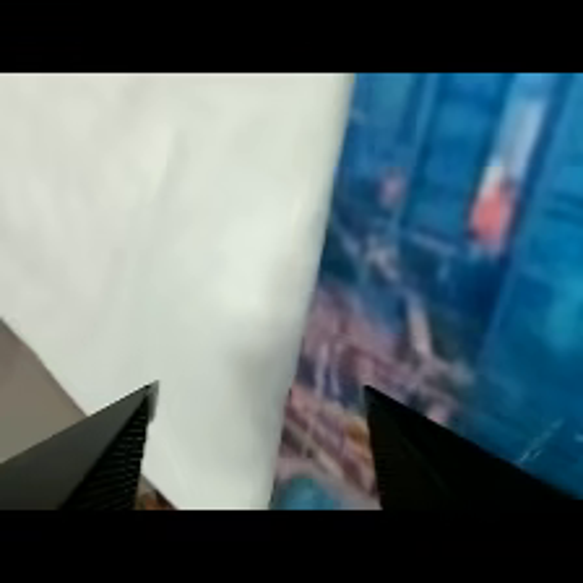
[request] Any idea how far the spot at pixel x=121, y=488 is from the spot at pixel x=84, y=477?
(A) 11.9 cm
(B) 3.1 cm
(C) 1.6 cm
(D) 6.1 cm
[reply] (B)
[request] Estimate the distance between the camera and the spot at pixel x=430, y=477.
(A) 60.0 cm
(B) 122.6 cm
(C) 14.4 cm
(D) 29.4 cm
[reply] (C)
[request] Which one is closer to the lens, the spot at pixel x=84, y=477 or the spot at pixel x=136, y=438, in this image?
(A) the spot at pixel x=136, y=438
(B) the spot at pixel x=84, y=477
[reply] (B)
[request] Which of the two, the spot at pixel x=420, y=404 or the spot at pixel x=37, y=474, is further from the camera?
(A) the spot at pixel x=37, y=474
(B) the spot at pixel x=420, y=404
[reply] (B)
